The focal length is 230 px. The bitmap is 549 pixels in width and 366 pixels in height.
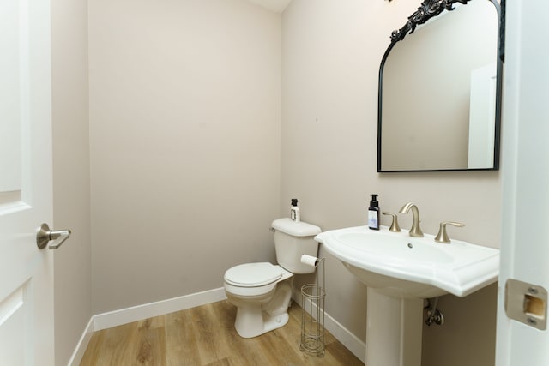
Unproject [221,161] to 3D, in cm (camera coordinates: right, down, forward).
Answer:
(-46, -19, 204)

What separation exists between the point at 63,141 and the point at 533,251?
1.70 metres

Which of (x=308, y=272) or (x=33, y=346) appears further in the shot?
(x=308, y=272)

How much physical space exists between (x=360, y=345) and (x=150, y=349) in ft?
4.31

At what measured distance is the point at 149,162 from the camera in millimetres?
1788

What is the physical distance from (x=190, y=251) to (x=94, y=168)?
0.93m

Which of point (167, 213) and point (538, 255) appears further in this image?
point (167, 213)

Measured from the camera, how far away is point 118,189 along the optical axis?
171 centimetres

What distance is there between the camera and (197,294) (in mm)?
1968

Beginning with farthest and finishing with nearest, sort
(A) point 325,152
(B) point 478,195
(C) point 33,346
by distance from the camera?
(A) point 325,152
(B) point 478,195
(C) point 33,346

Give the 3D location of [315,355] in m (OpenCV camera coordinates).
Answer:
(0.25, 1.06, 1.44)

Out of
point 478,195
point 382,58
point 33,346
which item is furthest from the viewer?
point 382,58

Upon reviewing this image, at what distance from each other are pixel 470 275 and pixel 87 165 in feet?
6.85

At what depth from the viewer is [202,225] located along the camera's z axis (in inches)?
77.9

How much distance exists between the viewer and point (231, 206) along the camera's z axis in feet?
6.84

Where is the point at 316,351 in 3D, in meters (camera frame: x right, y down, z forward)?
(0.27, 1.06, 1.46)

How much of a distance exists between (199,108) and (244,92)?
1.45 ft

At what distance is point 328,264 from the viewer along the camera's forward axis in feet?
5.49

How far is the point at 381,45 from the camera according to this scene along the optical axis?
1286 mm

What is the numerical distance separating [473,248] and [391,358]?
557mm

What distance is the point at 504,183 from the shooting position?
35cm

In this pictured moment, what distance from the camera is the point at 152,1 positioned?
1.76m

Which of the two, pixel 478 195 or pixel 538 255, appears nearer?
pixel 538 255
